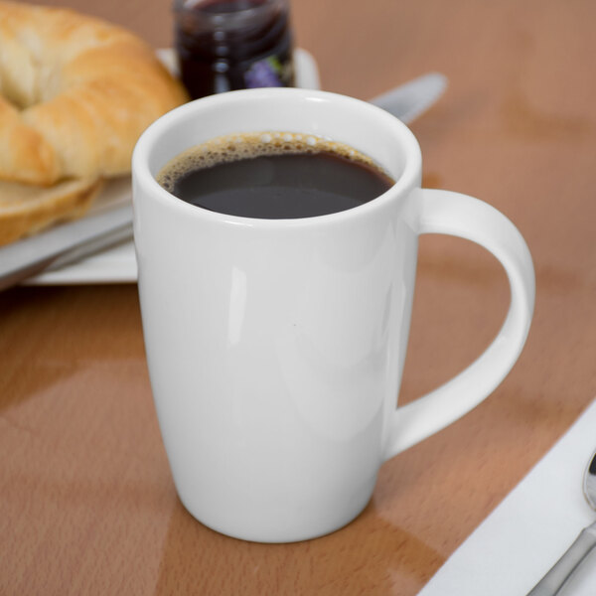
1. Report the depth value at the surface at (x=524, y=127). Tell me briefly.
Looks like 25.6 in.
2. How far does the white ceramic mug lie from the point of view of this shot? Tell me briefly.
Roughly 15.7 in from the viewpoint.
3. Tell me the distance from the viewpoint to the mug handle. Answer in a sentence.
The camera is 17.0 in from the mug handle.
4. Where along the depth axis is the mug rim, counting from the camera? Tell me briefly.
17.3 in, roughly.
5. Tell me the distance from the viewpoint to the surface at (x=346, y=473). Tell me briefly.
Maybe 17.4 in.
6. How much distance separates the camera from the surface at (x=327, y=463)? Tell me briefly.
Approximately 17.1 in.
7. Depth reading at the surface at (x=196, y=361)? Tell me briefly.
Around 16.2 in.
